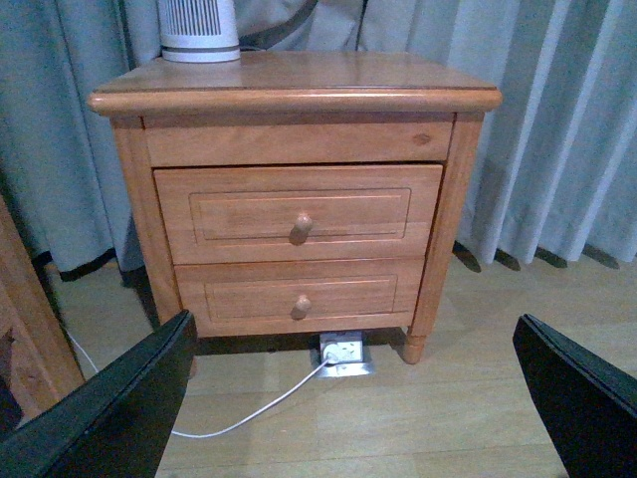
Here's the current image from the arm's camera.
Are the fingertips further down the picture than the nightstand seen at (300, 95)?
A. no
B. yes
B. yes
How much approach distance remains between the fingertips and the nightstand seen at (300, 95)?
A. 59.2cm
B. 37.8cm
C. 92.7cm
B. 37.8cm
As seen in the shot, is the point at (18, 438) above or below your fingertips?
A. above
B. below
B. below
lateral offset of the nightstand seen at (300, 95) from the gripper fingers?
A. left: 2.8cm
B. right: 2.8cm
A. left: 2.8cm
